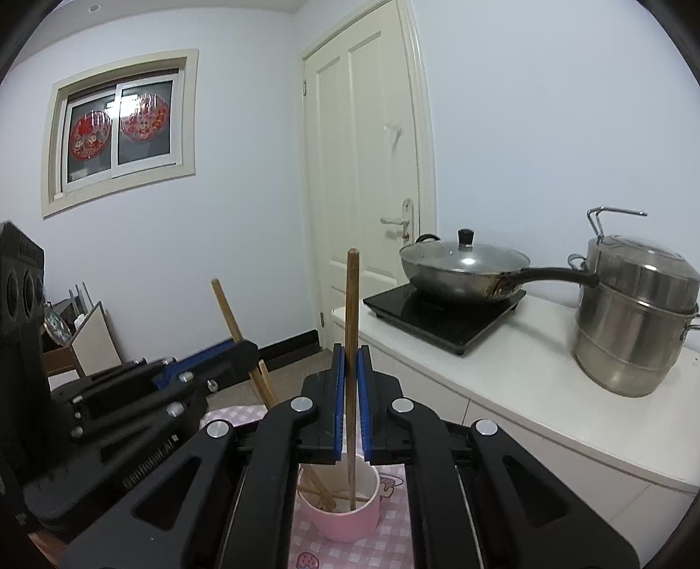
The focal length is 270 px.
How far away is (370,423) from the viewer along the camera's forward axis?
2.93 inches

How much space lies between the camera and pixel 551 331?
48.4cm

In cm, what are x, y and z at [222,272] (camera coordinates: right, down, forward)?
(-74.6, -7.5, 147.9)

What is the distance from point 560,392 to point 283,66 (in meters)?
2.025

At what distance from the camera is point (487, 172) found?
0.710 meters

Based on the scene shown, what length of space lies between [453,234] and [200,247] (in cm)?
130.2

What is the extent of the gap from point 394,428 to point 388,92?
3.885ft

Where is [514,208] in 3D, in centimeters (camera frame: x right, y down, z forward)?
(49.0, -22.6, 67.2)

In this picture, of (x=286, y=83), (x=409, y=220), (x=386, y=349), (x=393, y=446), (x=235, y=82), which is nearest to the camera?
(x=393, y=446)

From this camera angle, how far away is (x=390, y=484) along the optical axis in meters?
0.290

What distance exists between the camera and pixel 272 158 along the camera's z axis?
1464 mm

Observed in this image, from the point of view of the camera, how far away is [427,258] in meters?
0.576

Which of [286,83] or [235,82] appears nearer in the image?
[235,82]

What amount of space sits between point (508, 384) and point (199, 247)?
1542 millimetres

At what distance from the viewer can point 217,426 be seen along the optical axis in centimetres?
6.4

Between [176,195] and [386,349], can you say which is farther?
[176,195]

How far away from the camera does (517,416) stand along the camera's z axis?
0.300 meters
